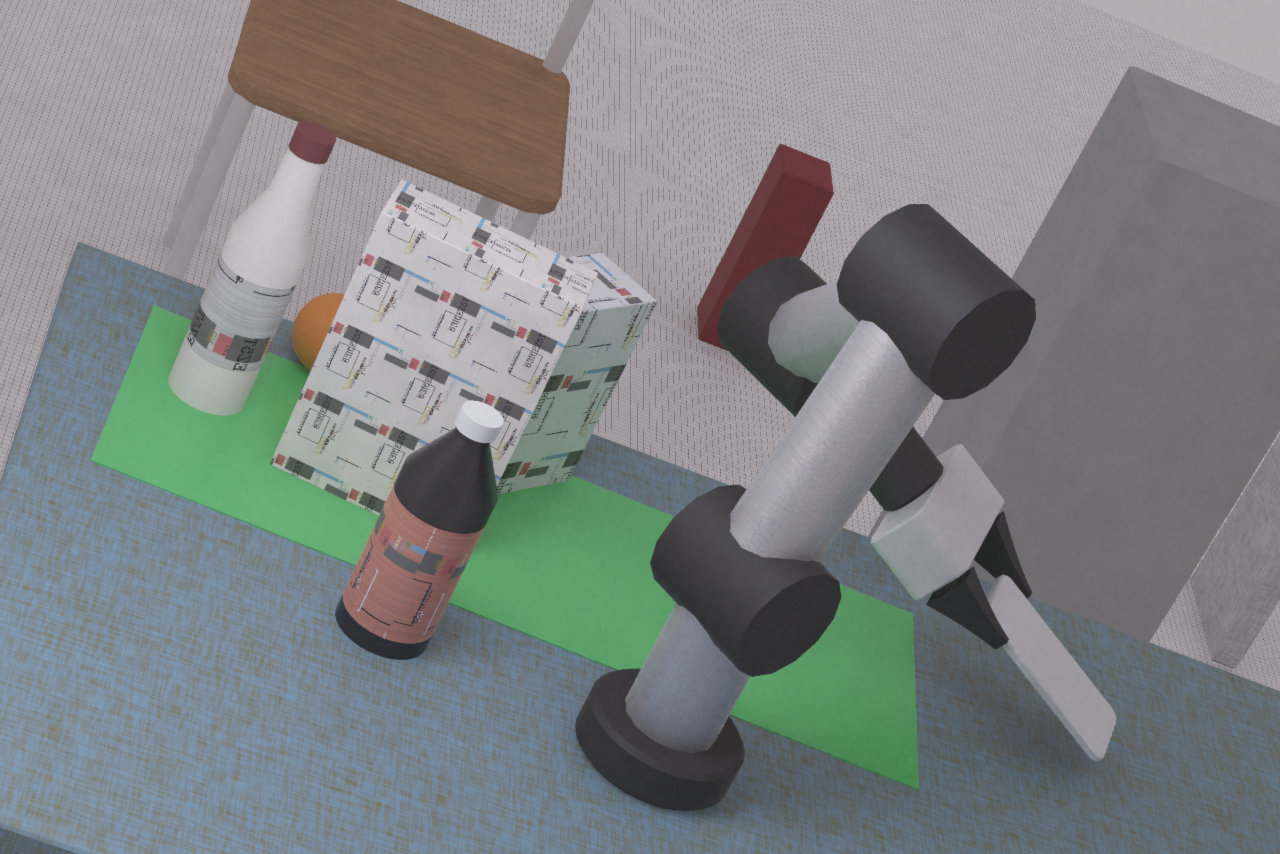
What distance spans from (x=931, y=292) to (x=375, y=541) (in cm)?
42.5

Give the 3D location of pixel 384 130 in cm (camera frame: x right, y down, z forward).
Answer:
(-31.5, -36.6, 407.6)

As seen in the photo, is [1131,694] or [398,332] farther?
[1131,694]

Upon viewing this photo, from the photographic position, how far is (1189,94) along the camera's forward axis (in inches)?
148.61

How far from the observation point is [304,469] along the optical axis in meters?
2.41

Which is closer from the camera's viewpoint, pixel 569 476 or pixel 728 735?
pixel 728 735

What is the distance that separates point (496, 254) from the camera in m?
2.33

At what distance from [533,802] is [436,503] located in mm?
210

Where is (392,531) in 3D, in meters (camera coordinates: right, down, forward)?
(-0.167, 0.071, 2.235)

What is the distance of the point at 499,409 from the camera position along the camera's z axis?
236.3 centimetres

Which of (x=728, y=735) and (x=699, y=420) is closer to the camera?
(x=728, y=735)

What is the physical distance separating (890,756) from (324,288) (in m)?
2.36

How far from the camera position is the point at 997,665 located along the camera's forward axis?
103.18 inches

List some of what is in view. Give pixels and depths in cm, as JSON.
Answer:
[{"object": "box", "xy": [429, 345], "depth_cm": 235.0}]

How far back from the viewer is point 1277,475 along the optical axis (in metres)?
4.87

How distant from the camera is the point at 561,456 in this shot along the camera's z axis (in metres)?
2.54

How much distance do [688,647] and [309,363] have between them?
0.46 meters

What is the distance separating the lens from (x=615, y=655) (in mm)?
2396
